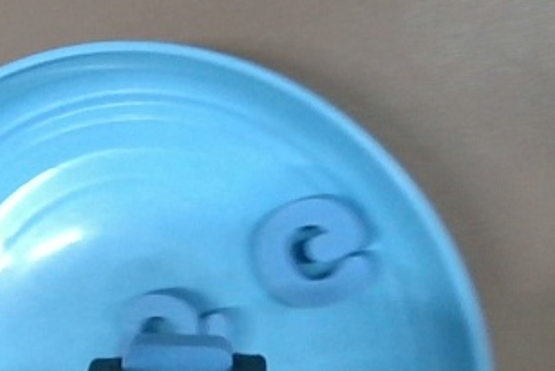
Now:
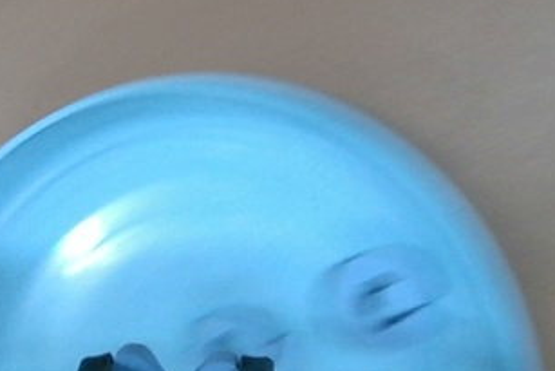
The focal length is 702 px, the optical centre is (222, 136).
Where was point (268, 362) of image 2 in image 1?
on the gripper
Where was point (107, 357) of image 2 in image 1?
on the gripper
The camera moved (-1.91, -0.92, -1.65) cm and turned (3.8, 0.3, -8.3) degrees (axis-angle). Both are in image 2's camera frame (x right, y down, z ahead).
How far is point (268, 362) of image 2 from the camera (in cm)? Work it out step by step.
Match in image 1: it moves with the camera, so can't triangulate
Depth ~ 15.2 cm
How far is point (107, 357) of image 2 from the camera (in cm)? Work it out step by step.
Match in image 1: it moves with the camera, so can't triangulate
Depth ~ 15.7 cm
